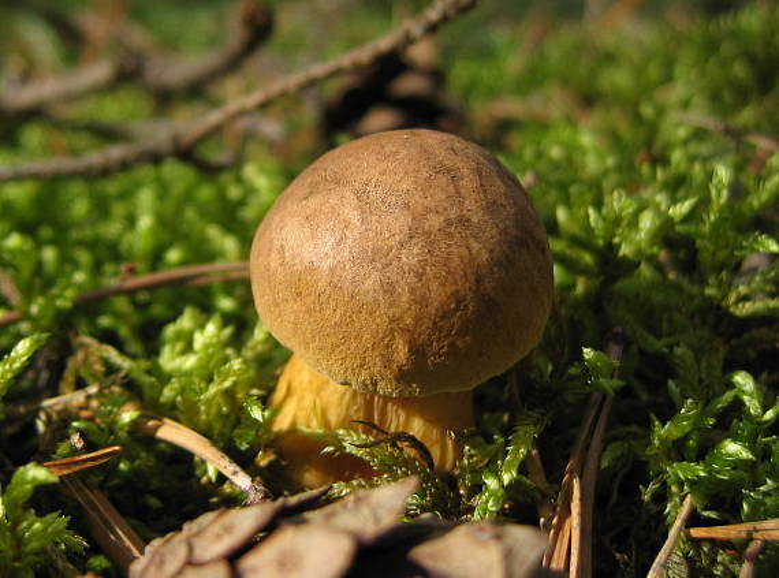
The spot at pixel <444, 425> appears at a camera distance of 9 centimeters.
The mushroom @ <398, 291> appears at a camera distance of 8 centimeters.
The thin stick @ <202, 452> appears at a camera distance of 9 centimeters.
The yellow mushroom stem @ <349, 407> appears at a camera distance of 9 centimeters.
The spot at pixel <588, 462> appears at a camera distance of 9 centimeters.
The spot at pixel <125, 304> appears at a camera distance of 11 centimeters.
